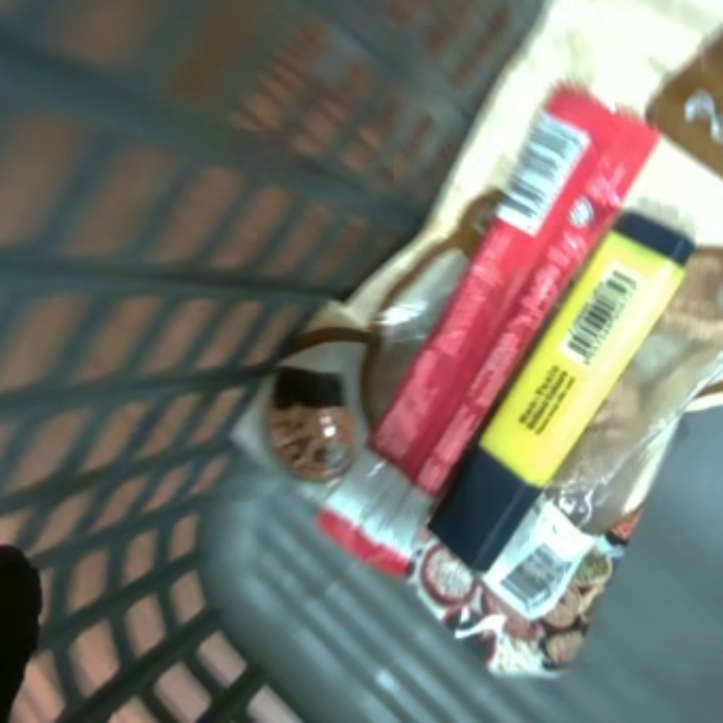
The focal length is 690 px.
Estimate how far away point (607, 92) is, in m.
0.195
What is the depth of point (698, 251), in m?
0.196
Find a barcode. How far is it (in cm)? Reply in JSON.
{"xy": [556, 145], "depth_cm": 19.8}
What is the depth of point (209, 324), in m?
0.191
